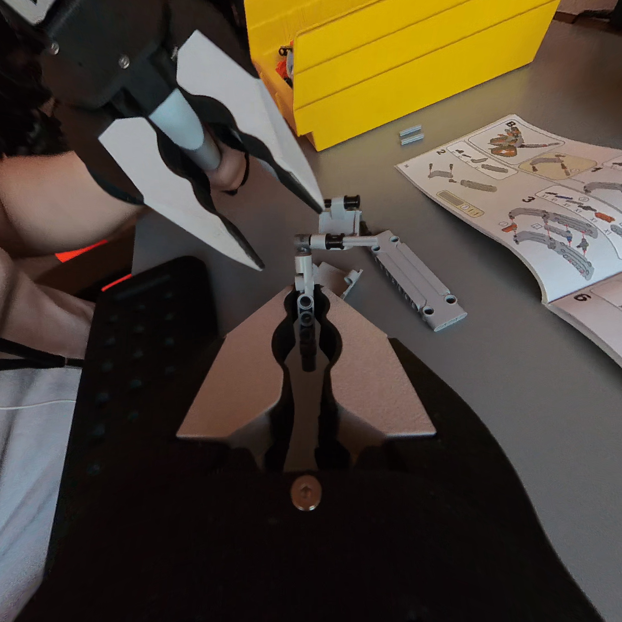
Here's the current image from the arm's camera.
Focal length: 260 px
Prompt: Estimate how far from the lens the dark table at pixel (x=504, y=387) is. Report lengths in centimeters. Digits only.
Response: 14.3

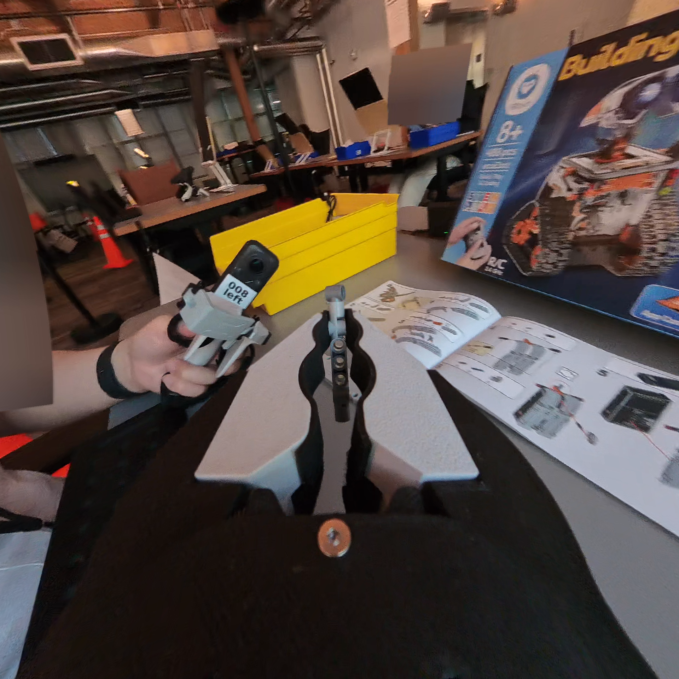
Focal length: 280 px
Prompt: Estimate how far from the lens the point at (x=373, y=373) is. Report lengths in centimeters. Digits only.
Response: 9.4

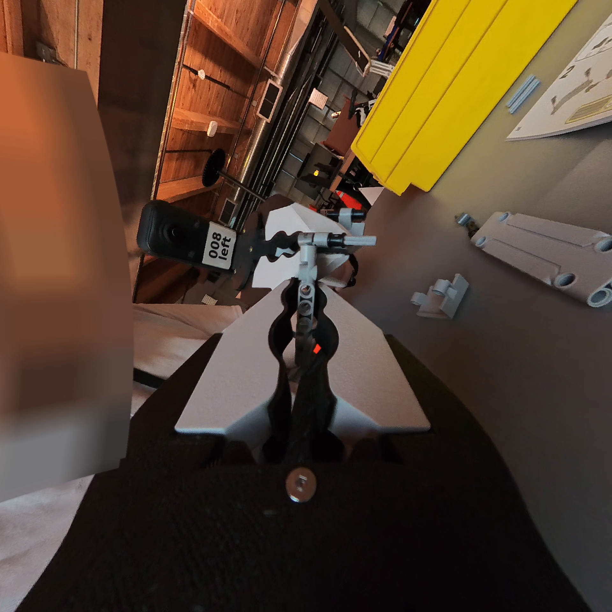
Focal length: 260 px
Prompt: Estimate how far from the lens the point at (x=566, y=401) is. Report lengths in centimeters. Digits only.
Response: 8.6

